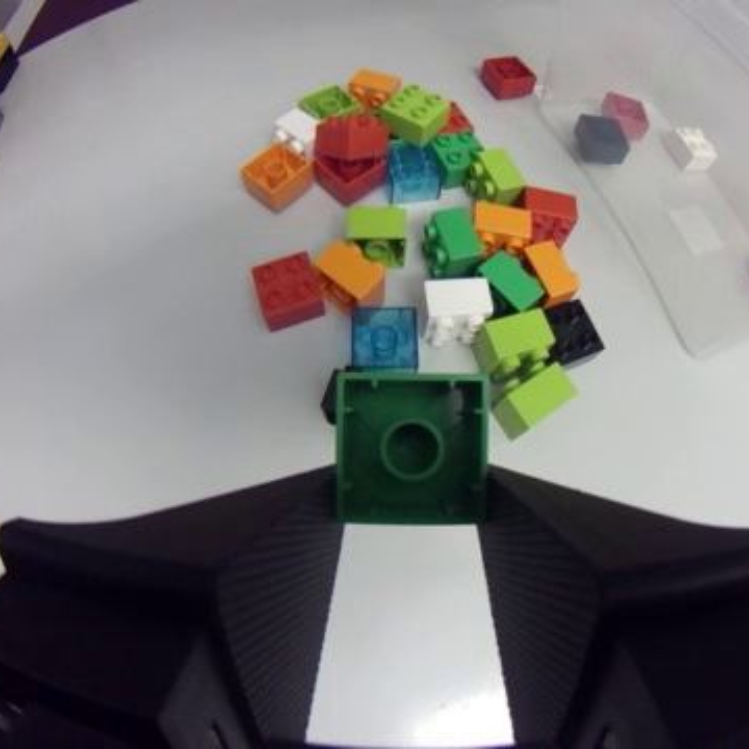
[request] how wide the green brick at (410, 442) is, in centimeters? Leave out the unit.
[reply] 3.2
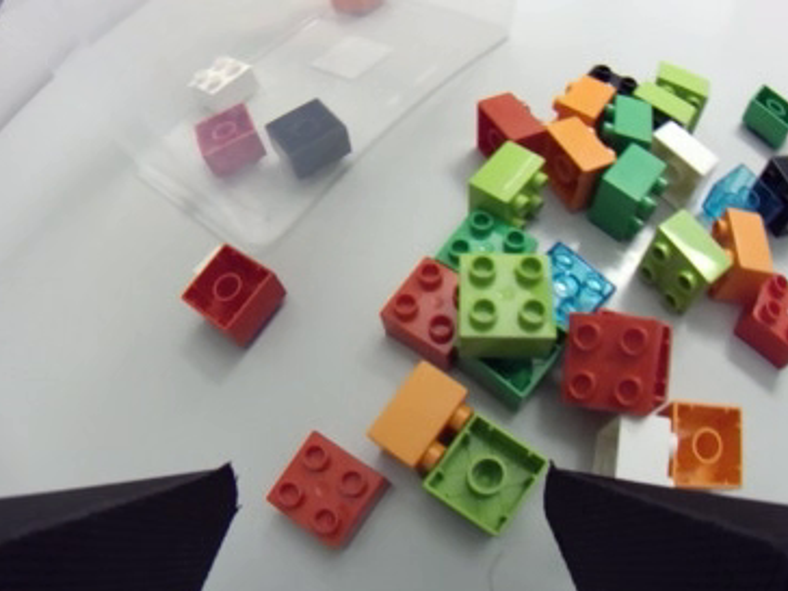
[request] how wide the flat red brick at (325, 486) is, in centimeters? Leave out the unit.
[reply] 3.3
